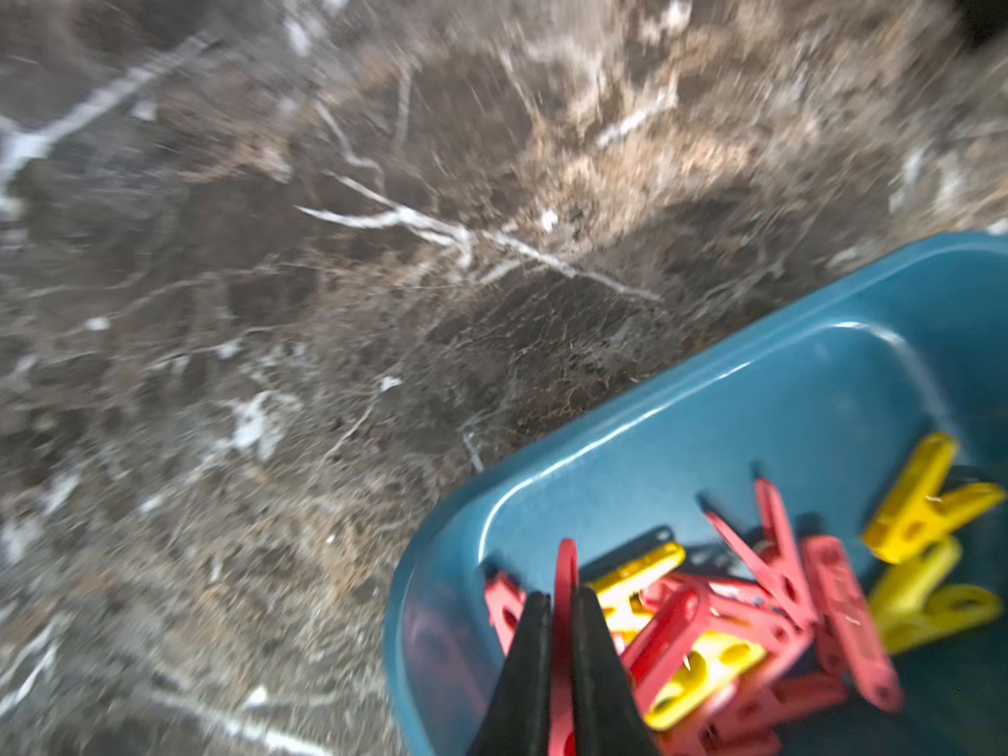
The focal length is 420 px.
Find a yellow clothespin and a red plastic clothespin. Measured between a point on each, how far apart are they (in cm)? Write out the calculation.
Yellow clothespin: at (920, 615), depth ≈ 17.5 cm
Red plastic clothespin: at (798, 697), depth ≈ 17.6 cm
Difference across the image ≈ 5.9 cm
Depth difference = 17.6 - 17.5 = 0.1 cm
Distance = √(difference across the image² + depth difference²) = √(5.9² + 0.1²) = 5.9 cm
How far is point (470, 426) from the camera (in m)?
0.193
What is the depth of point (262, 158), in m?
0.197
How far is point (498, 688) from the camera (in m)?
0.067
